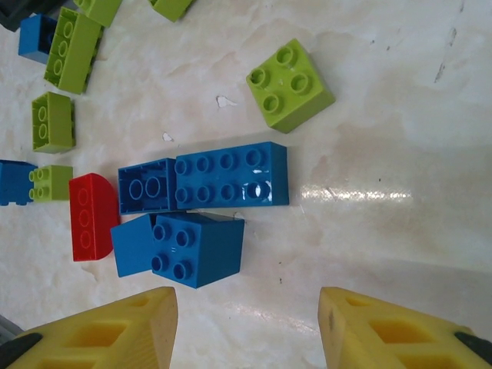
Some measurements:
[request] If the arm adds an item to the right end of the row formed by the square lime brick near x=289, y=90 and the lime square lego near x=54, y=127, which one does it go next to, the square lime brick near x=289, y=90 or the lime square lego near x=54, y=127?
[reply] The square lime brick
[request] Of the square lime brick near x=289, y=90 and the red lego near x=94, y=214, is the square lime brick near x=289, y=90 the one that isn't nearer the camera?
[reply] No
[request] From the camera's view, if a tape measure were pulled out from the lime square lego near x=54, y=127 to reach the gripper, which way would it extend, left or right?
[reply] Right
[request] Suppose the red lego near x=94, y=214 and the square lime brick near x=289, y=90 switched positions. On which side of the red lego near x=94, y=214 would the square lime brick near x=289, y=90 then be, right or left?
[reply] Left
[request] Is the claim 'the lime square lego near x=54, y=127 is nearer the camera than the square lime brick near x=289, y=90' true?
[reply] No
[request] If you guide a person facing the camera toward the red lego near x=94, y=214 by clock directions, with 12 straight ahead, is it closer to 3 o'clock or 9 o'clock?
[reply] 3 o'clock
